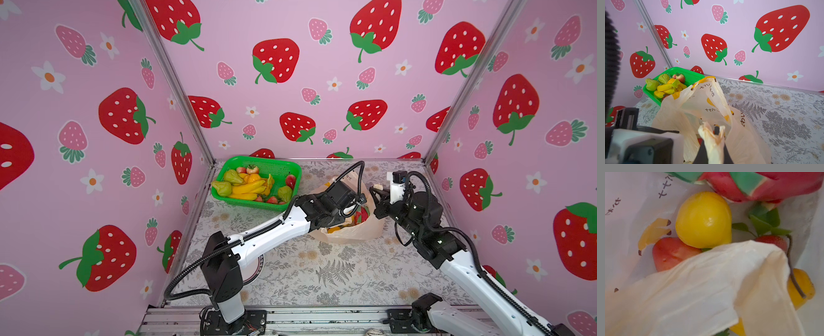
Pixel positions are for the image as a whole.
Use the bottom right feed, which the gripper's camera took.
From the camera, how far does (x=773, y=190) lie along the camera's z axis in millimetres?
215

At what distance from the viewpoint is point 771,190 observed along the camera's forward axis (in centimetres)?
21.5

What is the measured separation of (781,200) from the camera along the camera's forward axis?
24.3cm

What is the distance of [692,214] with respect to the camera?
223 mm

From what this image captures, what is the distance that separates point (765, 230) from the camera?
24.9 cm

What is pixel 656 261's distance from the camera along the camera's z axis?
26.6cm

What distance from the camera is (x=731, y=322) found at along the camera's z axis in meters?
0.12

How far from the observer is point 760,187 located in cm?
20.6

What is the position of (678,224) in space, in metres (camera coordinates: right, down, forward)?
(-0.039, -0.029, 0.232)

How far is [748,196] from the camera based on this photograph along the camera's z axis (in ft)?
0.70
